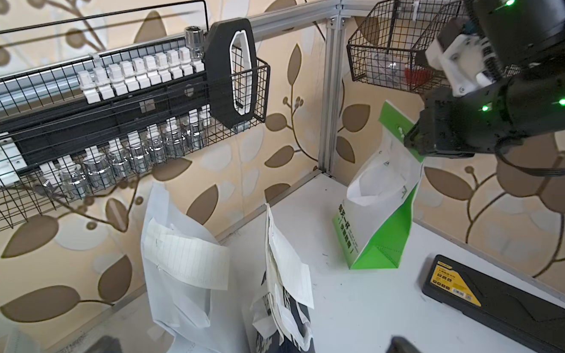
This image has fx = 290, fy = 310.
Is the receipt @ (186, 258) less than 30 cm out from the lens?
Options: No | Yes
No
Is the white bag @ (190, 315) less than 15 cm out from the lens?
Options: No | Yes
No
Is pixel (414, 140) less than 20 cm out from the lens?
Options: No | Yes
No
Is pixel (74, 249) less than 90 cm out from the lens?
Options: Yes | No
Yes
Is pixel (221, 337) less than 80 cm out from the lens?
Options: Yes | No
Yes
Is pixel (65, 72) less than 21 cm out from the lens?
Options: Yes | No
No
